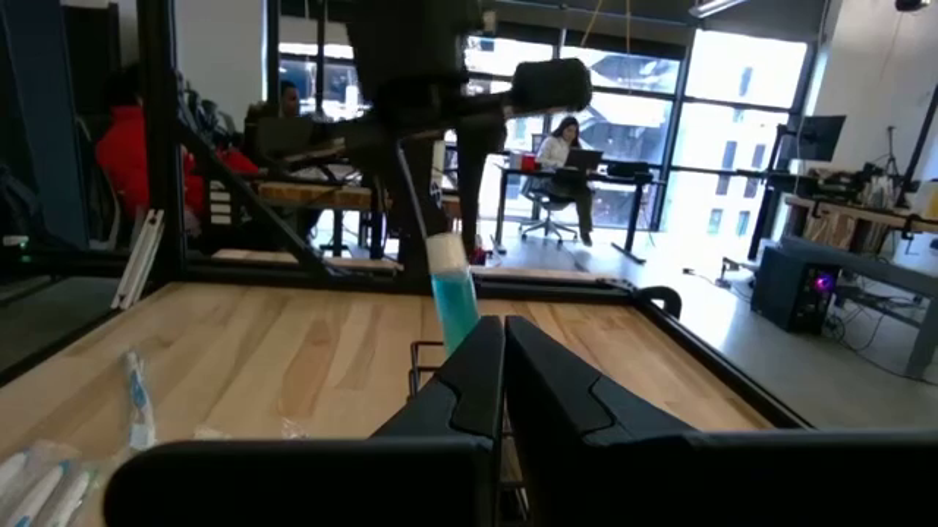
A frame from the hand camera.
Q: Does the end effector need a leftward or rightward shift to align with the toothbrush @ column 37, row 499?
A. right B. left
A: B
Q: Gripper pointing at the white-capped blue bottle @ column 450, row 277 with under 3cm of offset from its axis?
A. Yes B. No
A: B
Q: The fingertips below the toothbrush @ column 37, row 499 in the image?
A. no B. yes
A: A
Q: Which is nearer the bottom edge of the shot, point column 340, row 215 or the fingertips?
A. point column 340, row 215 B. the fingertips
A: B
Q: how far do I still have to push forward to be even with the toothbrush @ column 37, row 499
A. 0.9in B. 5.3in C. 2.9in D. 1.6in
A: B
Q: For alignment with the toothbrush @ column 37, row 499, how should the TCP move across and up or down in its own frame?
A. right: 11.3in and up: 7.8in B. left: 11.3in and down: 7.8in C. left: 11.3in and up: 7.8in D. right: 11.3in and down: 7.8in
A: B
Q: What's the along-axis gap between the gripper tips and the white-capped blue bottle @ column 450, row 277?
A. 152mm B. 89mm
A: A
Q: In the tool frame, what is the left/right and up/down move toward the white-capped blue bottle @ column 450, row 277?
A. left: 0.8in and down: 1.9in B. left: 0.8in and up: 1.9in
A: A
